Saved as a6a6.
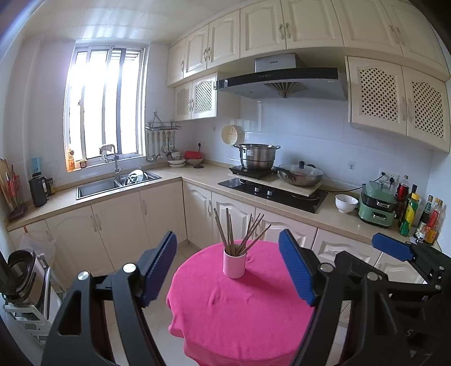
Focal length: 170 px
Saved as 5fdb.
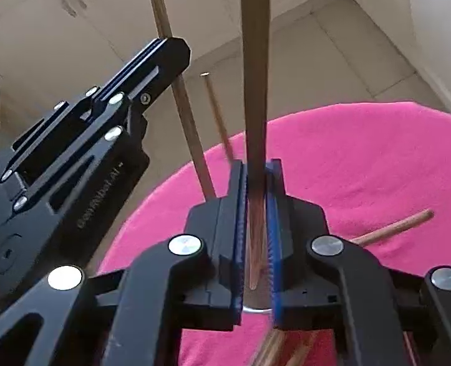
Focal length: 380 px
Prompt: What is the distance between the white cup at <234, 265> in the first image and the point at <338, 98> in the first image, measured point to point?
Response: That's roughly 1.24 m.

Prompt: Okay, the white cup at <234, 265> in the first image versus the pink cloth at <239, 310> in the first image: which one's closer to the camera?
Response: The pink cloth, I think.

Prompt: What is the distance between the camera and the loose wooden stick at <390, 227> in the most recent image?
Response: 0.33 m, roughly.

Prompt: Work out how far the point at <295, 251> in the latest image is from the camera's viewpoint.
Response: 0.09 m, roughly.

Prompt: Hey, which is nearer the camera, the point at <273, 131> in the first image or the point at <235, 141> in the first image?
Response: I'd say the point at <273, 131> in the first image.

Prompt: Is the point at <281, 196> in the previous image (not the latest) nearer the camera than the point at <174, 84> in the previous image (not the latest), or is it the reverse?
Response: I'd say the point at <281, 196> in the previous image (not the latest).

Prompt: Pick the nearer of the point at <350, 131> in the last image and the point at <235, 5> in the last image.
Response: the point at <350, 131> in the last image

